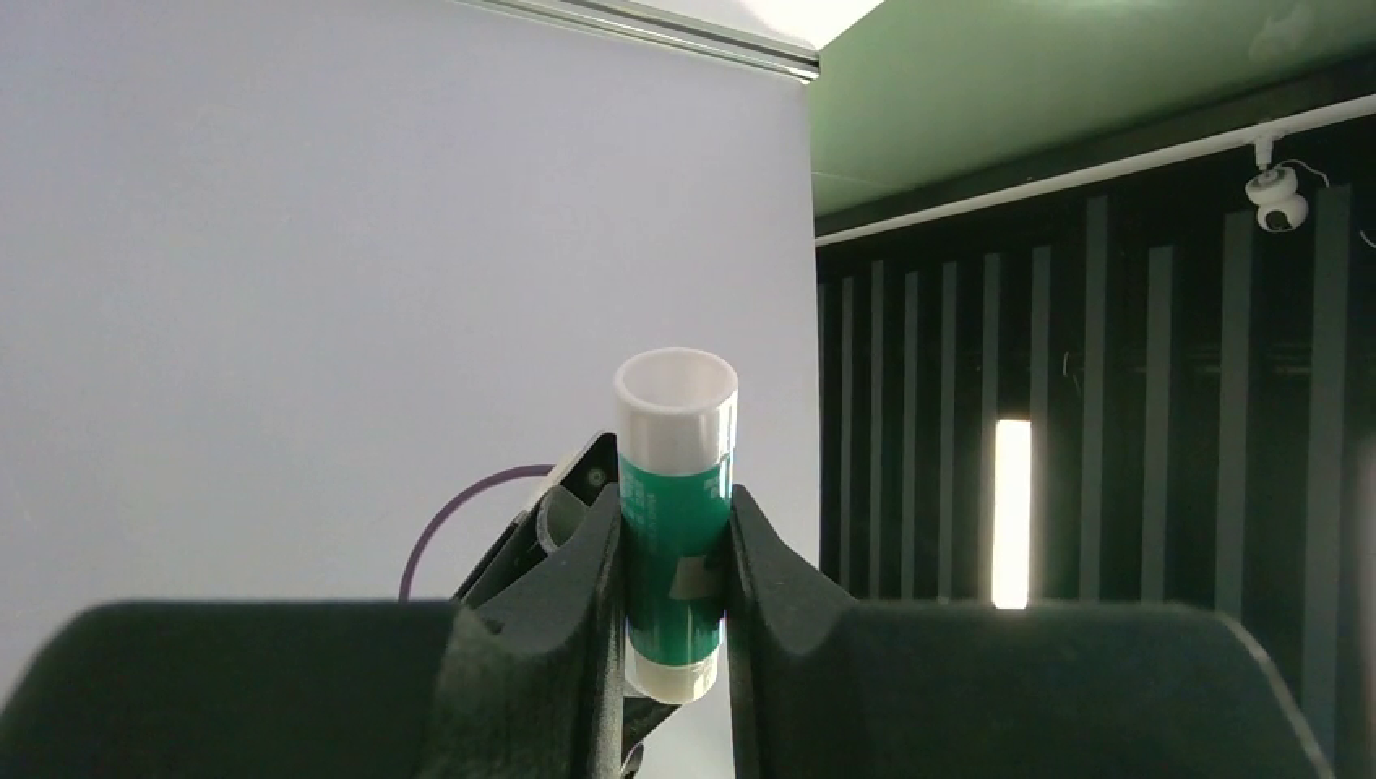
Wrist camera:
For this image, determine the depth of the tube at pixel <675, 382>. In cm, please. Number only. 10.9
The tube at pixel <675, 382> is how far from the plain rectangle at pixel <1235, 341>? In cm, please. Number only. 231.8
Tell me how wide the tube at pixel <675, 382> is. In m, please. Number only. 0.017
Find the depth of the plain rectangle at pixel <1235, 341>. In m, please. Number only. 1.881
